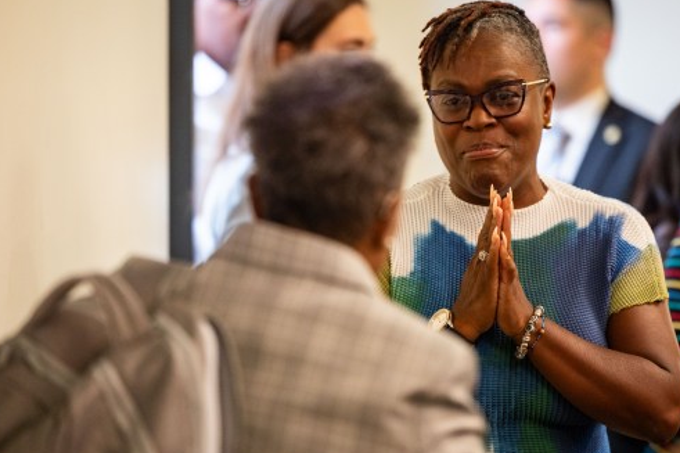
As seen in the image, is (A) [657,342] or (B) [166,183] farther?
(B) [166,183]

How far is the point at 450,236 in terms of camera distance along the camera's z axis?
4.49 meters

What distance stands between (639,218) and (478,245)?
36 centimetres

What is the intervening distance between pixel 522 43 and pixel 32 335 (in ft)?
5.68

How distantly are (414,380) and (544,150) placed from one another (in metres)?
7.75

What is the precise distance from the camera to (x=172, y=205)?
783 cm

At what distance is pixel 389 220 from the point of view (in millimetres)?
3119

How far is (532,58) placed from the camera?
4500 millimetres

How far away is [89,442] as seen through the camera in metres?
2.79

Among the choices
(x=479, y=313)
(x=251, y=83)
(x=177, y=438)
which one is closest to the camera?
(x=177, y=438)

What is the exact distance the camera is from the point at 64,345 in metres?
2.92

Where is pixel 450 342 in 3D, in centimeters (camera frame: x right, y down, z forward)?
(13, 14, 294)

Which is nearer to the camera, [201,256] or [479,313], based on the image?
[479,313]

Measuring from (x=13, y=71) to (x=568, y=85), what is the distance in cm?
545

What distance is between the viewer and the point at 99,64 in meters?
6.47

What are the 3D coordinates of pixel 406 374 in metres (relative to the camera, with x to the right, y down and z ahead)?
(0.08, 0.17, 2.85)

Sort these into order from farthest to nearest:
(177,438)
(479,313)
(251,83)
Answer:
(251,83) → (479,313) → (177,438)

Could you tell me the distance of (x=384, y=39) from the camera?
36.1 feet

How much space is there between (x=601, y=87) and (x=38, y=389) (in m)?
8.08

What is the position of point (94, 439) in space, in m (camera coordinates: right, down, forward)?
(-0.27, 0.24, 2.79)

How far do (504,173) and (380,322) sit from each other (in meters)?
1.57

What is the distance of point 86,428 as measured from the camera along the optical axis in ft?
9.16

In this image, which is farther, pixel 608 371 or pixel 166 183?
pixel 166 183
